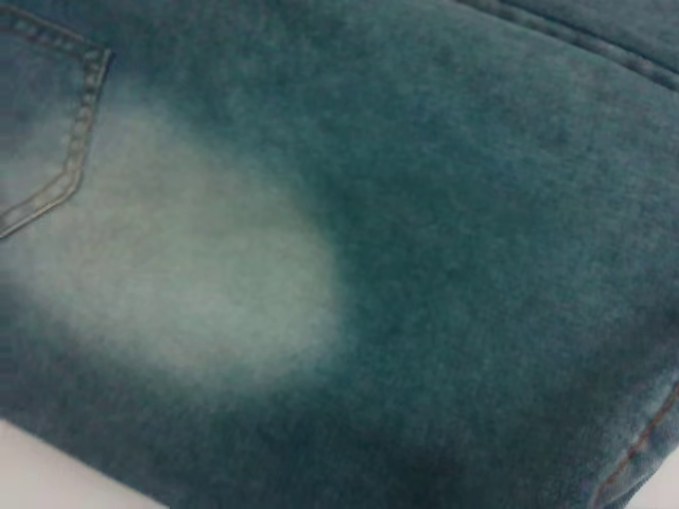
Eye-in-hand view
(1) what depth is pixel column 96, row 397 at
[inches] Answer in JSON.
Solution: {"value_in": 9}
(2) what depth is pixel column 292, row 173 at
[inches] Answer in JSON.
Solution: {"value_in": 9}
(3) Pixel column 137, row 486 and pixel column 261, row 106: distance (inches)? Answer in JSON.
Solution: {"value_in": 6}
(4) For this image, determine the depth of pixel column 63, row 231. [inches] Answer in JSON.
Solution: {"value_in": 10}
(5) what is distance between pixel column 63, row 231 and pixel column 306, row 310
[inches] Answer in JSON.
Solution: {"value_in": 4}
